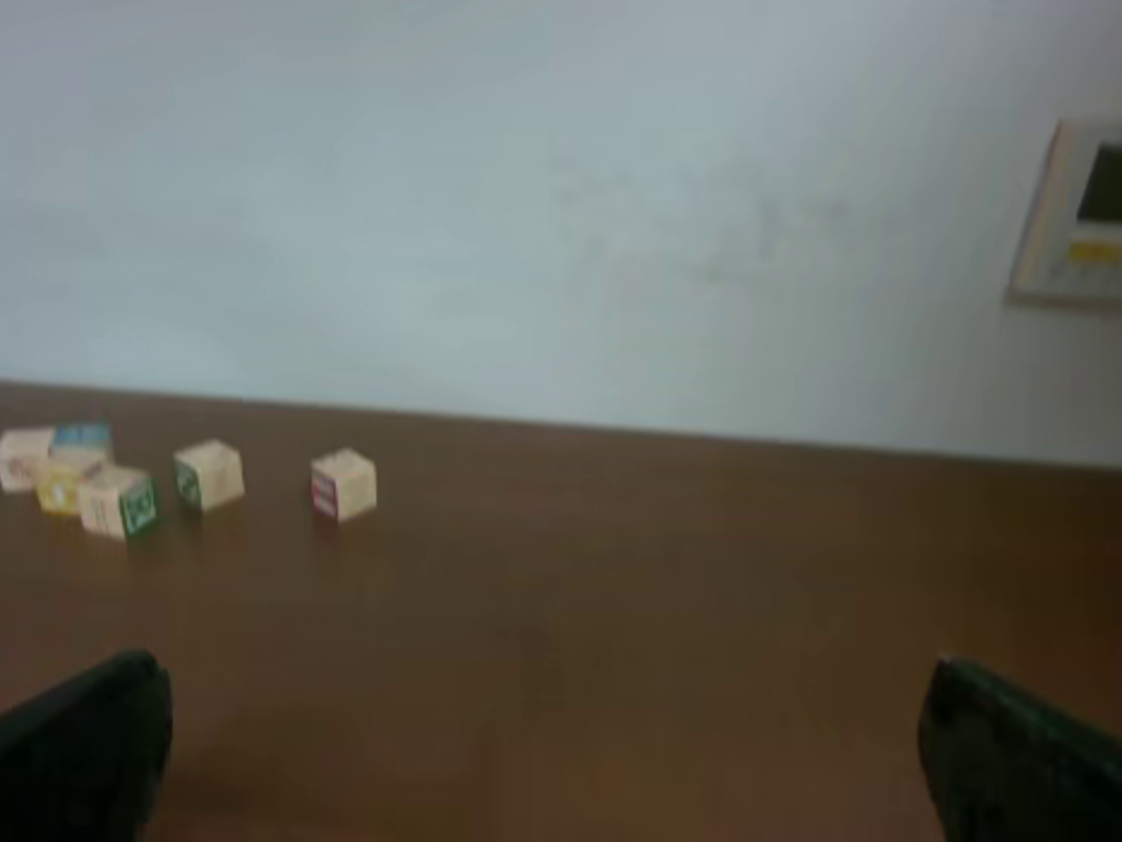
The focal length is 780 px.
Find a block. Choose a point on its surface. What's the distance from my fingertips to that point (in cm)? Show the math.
Where the fingertips would meet: pixel (540, 693), depth ~ 9.5 cm
Block: pixel (209, 473), depth ~ 49.1 cm
Ahead = object depth - fingertip depth = 49.1 - 9.5 = 39.6 cm
Right of the fingertips ~ -21.0 cm
Down from the fingertips ~ 0.7 cm
Total distance = sqrt(ahead**2 + right**2 + down**2) = sqrt(39.6**2 + (-21.0)**2 + 0.7**2) = 44.8 cm
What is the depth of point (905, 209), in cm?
57.2
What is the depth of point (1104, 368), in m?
0.613
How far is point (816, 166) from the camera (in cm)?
56.4
